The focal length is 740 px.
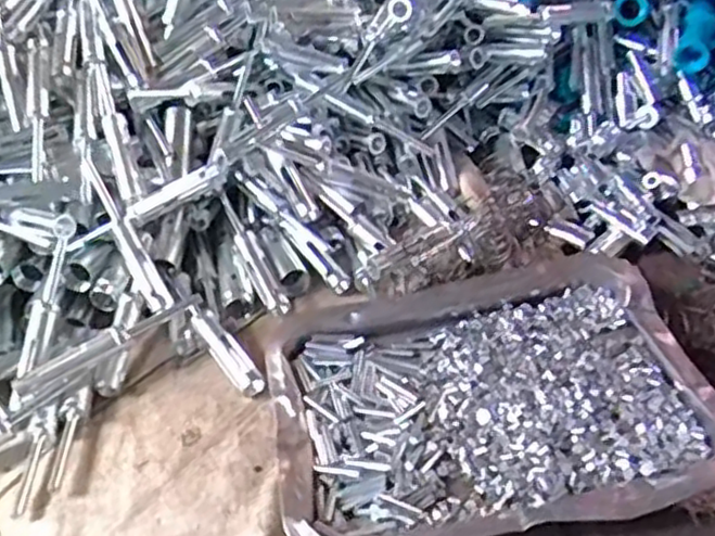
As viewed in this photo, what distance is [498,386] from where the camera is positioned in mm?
472

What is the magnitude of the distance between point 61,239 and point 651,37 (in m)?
0.562

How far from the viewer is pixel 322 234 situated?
60.7 centimetres

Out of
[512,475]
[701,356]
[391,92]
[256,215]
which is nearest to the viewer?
[512,475]

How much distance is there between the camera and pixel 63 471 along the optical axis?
0.459 metres

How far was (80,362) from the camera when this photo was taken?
498 millimetres

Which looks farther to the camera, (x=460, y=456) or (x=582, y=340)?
(x=582, y=340)

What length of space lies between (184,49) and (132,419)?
32.1cm

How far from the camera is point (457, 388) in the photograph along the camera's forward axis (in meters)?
0.477

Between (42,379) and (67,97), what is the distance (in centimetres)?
25.6

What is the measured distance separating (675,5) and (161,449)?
0.612 m

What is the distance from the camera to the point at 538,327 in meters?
0.507

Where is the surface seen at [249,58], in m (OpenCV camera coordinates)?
(-0.095, -0.184, 0.651)

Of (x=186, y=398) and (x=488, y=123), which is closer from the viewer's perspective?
(x=186, y=398)

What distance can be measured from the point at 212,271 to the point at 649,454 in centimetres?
34.0

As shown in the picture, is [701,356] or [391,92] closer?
[701,356]

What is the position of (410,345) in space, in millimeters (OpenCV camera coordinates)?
(37, 53, 510)

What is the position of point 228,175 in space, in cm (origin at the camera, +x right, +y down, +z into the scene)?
(-10.8, -7.8, 62.3)

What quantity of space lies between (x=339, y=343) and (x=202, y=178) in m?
0.170

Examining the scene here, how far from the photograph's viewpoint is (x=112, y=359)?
20.16 inches

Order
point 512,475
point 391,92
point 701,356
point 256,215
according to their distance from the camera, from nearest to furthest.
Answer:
point 512,475 < point 701,356 < point 256,215 < point 391,92

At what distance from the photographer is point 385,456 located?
433 mm

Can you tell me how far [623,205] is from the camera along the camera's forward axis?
0.583 meters
